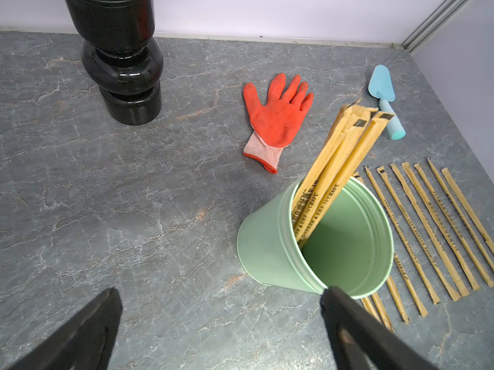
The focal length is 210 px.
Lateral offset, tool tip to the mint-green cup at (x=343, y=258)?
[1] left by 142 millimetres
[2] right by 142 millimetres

[2]

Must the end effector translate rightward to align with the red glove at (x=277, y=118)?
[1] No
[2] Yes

[2]

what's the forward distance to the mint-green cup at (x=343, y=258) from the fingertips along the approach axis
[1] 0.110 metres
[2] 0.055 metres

[1]

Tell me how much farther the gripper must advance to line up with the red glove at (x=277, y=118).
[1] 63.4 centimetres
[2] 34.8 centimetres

[2]

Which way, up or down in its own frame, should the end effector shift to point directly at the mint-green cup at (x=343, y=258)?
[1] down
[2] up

[1]

